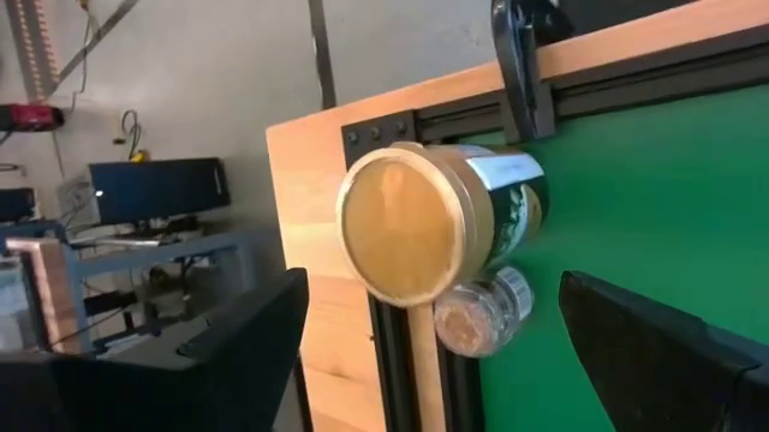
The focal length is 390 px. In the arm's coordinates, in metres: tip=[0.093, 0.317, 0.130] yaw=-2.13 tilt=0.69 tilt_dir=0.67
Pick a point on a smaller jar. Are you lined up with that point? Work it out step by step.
Smaller jar: pixel (483, 315)
Where the gripper would land, going straight down: (468, 267)
Offset right in the picture ~ -0.018 m, ignoring height (the point only appears right of the landing spot because of the viewpoint)
Offset up in the picture ~ -0.037 m
Picture right, in the arm's axes = (cos(yaw), sin(yaw)) = (cos(-2.13), sin(-2.13)) = (-0.531, -0.848)
Picture up, in the arm's axes = (-sin(yaw), cos(yaw)) = (0.848, -0.531)
Move = offset right * picture right + offset up * picture up = -0.018 * (-0.531, -0.848) + (-0.037) * (0.848, -0.531) = (-0.022, 0.035) m
Goal = tip + move = (0.093, 0.317) + (-0.022, 0.035) = (0.071, 0.352) m
Distance to move = sqrt((-0.022)**2 + 0.035**2) = 0.041 m
Lined up (within 0.02 m)? 0.041 >= 0.02, so no
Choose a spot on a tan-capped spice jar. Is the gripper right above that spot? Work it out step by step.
Tan-capped spice jar: pixel (415, 222)
Where the gripper would land, going straight down: (468, 267)
Offset right in the picture ~ -0.015 m
Offset up in the picture ~ 0.015 m
Picture right, in the arm's axes = (cos(yaw), sin(yaw)) = (cos(-2.13), sin(-2.13)) = (-0.531, -0.848)
Picture up, in the arm's axes = (-sin(yaw), cos(yaw)) = (0.848, -0.531)
Move = offset right * picture right + offset up * picture up = -0.015 * (-0.531, -0.848) + 0.015 * (0.848, -0.531) = (0.021, 0.005) m
Goal = tip + move = (0.093, 0.317) + (0.021, 0.005) = (0.114, 0.322) m
Distance to move = sqrt(0.021**2 + 0.005**2) = 0.022 m
Lined up (within 0.02 m)? 0.022 >= 0.02, so no
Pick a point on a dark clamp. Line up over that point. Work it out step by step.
Dark clamp: pixel (519, 66)
Where the gripper would land, going straight down: (468, 267)
Offset right in the picture ~ -0.010 m, ignoring height (the point only appears right of the landing spot because of the viewpoint)
Offset up in the picture ~ 0.080 m
Picture right, in the arm's axes = (cos(yaw), sin(yaw)) = (cos(-2.13), sin(-2.13)) = (-0.531, -0.848)
Picture up, in the arm's axes = (-sin(yaw), cos(yaw)) = (0.848, -0.531)
Move = offset right * picture right + offset up * picture up = -0.010 * (-0.531, -0.848) + 0.080 * (0.848, -0.531) = (0.073, -0.034) m
Goal = tip + move = (0.093, 0.317) + (0.073, -0.034) = (0.166, 0.283) m
Distance to move = sqrt(0.073**2 + (-0.034)**2) = 0.081 m
Lined up before moving (within 0.02 m)? 0.081 >= 0.02, so no
